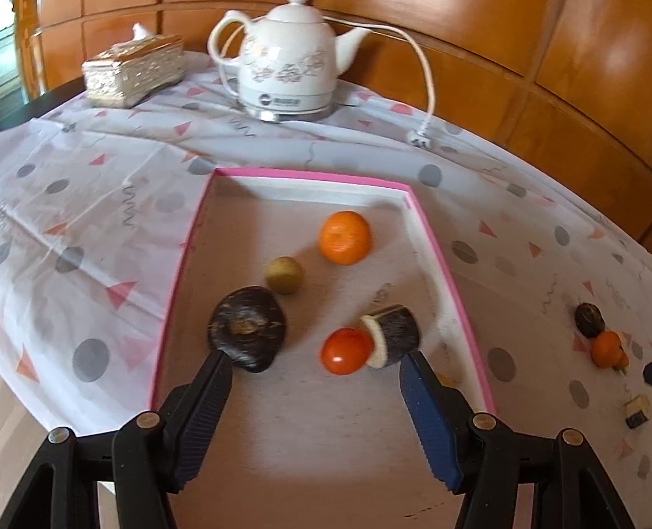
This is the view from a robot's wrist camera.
Which of the red tomato-like fruit at x=347, y=351 or the white kettle at x=289, y=60 is the shorter distance from the camera? Reply in plain English.
=> The red tomato-like fruit is closest.
Determine whether the pink-rimmed tray at x=191, y=266 is positioned at a distance of less than 47 cm from the camera. Write 1 for yes and 0 for no.
=> 1
What's the camera's distance to the spot at x=296, y=173 in centimeters? Reply in plain English.
=> 28.8 cm, roughly.
Let me know the depth of the large dark flattish fruit at x=247, y=327. Use centimeters. Reply in plain English.
=> The large dark flattish fruit at x=247, y=327 sits about 17.5 cm away.
i need the depth for the tissue box at x=133, y=70
Use centimeters. Reply in plain English.
=> The camera is 38.7 cm from the tissue box at x=133, y=70.
I want to know how far the small yellow-green fruit at x=284, y=275 is from the camera. Use centimeters. Reply in plain English.
=> Estimated at 21.3 cm.
Who's farther from the camera here, the spot at x=249, y=35 or the spot at x=419, y=398? Reply in plain English.
=> My answer is the spot at x=249, y=35.
Is the distance from the camera to the spot at x=490, y=376 greater than the distance to the spot at x=306, y=55? Write 1 for yes and 0 for no.
=> 0
